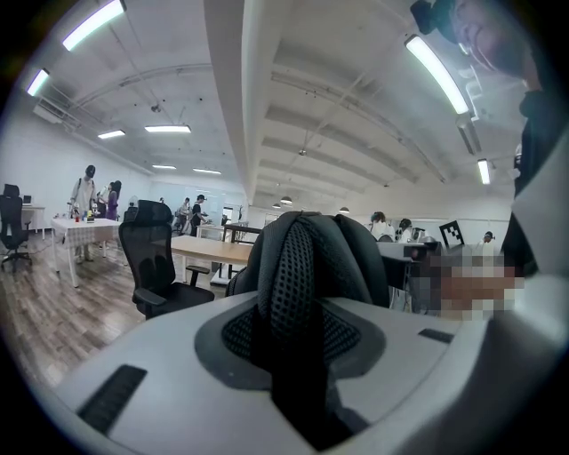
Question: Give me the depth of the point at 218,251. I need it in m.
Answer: 1.42

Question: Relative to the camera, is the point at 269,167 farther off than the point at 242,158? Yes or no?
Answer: yes

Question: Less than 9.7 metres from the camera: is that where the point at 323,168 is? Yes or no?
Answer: yes

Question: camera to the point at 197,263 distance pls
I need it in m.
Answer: 2.81

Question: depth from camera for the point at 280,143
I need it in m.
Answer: 4.08

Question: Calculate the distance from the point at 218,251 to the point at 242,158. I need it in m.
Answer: 1.60

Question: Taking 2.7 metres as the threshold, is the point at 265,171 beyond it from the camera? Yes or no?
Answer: yes

